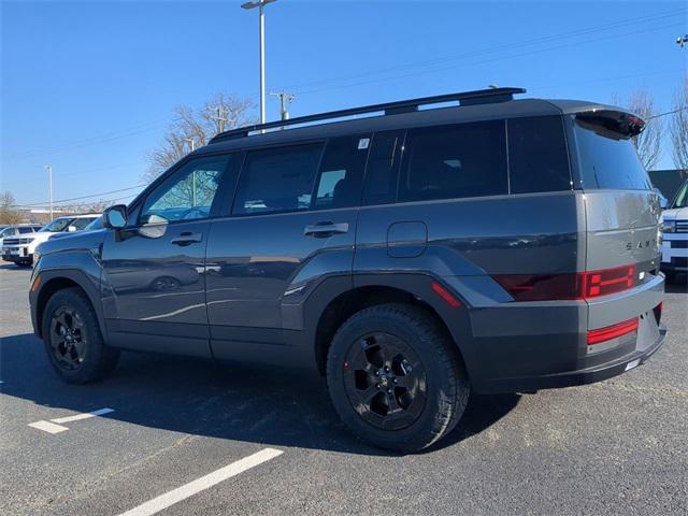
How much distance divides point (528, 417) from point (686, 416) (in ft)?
3.41

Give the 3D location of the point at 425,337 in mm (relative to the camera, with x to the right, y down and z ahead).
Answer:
(471, 459, 3398)

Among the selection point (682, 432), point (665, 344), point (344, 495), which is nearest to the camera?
point (344, 495)

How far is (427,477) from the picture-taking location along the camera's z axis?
10.5 feet

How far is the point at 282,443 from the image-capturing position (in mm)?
3785

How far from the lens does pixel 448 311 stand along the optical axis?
3312 millimetres

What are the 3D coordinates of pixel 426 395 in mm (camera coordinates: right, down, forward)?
(477, 794, 3391)

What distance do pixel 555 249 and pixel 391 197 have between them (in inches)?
41.0

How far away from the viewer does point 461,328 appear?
3287 millimetres

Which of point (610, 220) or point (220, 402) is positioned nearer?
point (610, 220)

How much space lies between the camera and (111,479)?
335cm

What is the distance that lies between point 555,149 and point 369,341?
1.55 meters

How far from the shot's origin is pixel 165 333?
15.3 ft

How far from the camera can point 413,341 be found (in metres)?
3.42

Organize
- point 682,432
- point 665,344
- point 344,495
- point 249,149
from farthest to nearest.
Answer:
point 665,344, point 249,149, point 682,432, point 344,495

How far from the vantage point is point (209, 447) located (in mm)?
3754

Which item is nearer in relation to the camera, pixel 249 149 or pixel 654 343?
pixel 654 343

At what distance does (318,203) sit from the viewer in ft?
12.8

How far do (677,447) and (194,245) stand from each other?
3.46 meters

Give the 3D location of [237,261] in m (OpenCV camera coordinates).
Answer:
(-0.76, 0.03, 4.13)

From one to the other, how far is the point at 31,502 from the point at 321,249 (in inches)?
84.4

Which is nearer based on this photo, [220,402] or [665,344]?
[220,402]

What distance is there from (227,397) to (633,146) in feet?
11.8
